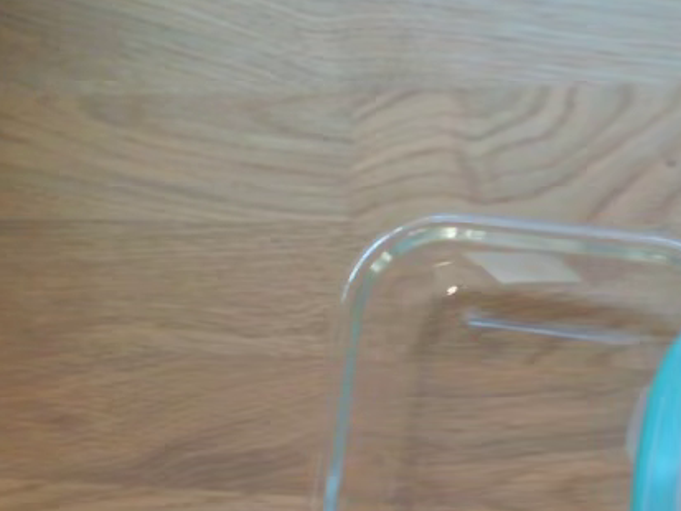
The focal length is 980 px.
### Now find how far the point at (426, 285) is from the point at (312, 106). Use centimeters.
8.3 centimeters

### How far into the scene is the point at (393, 126), counting from the camera? Use centimeters.
36.9 centimeters

### Please give distance of the point at (637, 366) from the point at (592, 282). Use centimeters.
3.3 centimeters

### How far off is the point at (393, 126) from the point at (530, 492)? Use centimeters.
14.1 centimeters

### How much distance separates the camera from the point at (206, 249)? Use centimeters.
38.0 centimeters

### Estimate the distance from the camera to the point at (312, 106). Use centimeters.
37.8 centimeters

